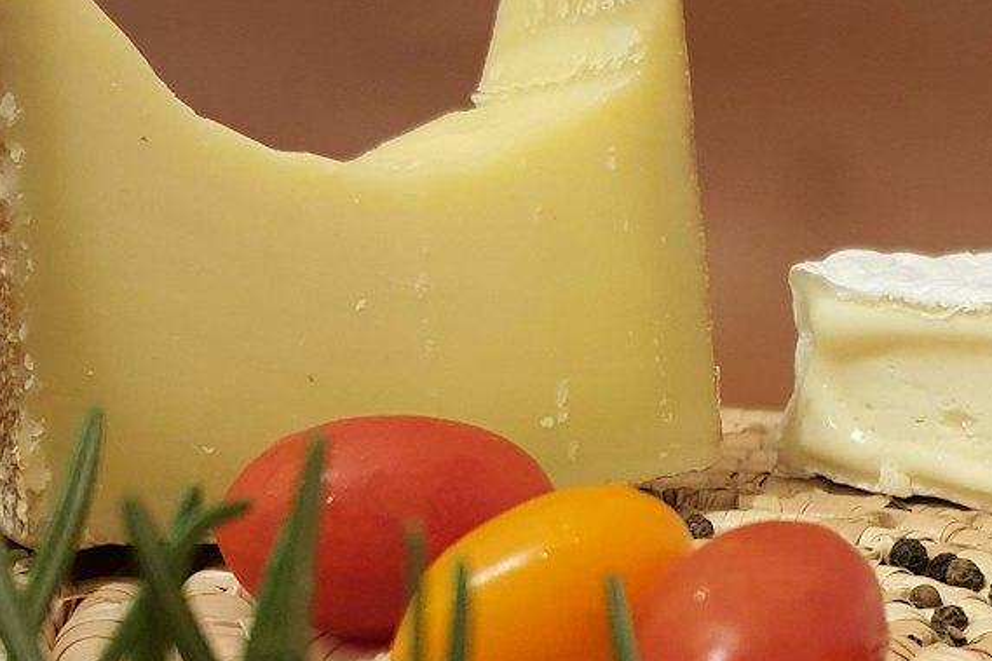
<question>Estimate the true distance between the point at column 567, row 360 and the red cherry tomato at column 375, row 508. In centimetres, please. Round it.</question>
<answer>7 centimetres.</answer>
<question>Estimate the true distance between the point at column 14, row 91 and the yellow cherry tomato at column 543, row 592. In centimetres, please. Round it.</question>
<answer>10 centimetres.</answer>
<question>Estimate the true distance between the point at column 156, row 250 and the point at column 509, row 281. In centimetres, please. Round it.</question>
<answer>5 centimetres.</answer>
<question>Is the yellow cherry tomato at column 543, row 592 set back farther from the camera than the point at column 156, row 250? Reply YES or NO.</question>
<answer>NO.</answer>
